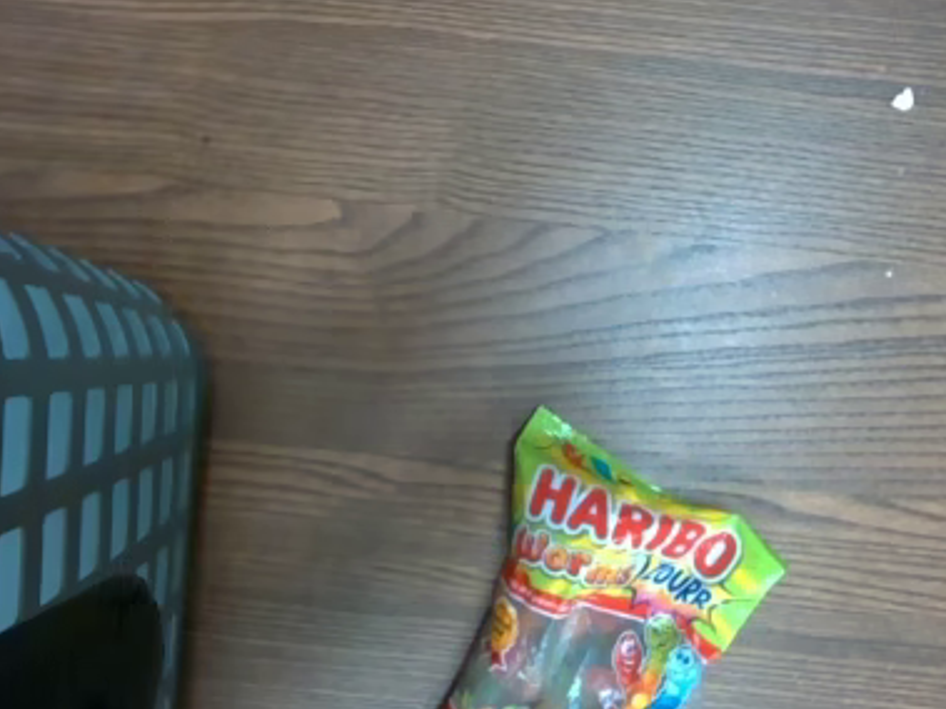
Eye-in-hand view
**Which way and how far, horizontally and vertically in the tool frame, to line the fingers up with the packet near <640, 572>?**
Right by 2.9 cm, down by 19.0 cm

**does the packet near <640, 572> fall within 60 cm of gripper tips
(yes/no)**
Yes

